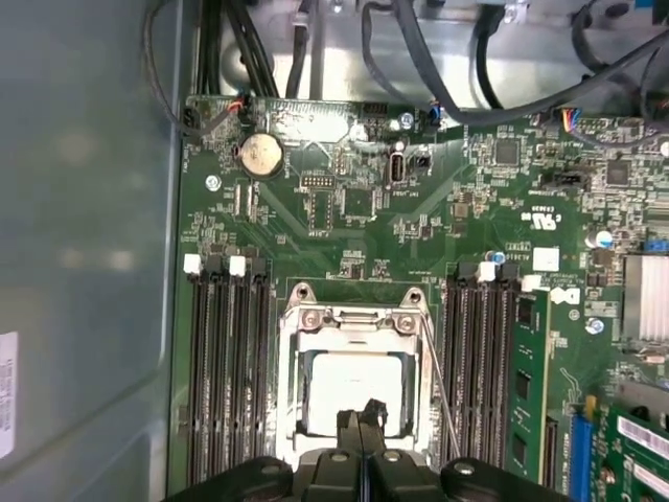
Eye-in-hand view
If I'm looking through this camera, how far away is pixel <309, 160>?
8.2 inches
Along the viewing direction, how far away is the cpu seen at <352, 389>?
7.8 inches
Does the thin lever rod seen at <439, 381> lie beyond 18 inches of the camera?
No
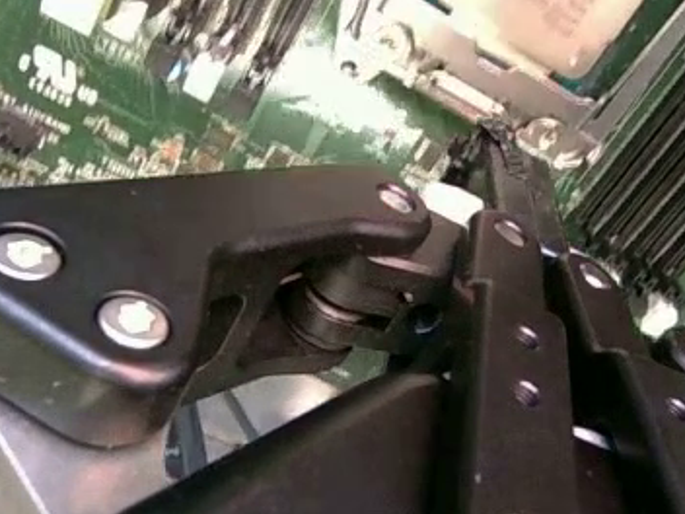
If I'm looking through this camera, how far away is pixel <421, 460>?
3.2 inches
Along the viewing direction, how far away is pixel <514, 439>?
3.0 inches
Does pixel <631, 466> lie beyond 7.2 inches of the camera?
No
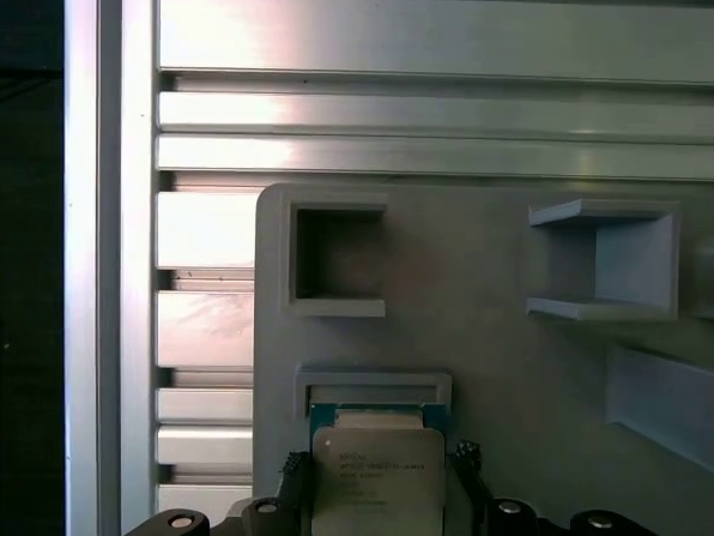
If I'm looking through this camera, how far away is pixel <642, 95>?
7.7 inches
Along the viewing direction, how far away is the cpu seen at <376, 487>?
5.9 inches
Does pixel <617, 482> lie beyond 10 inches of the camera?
No
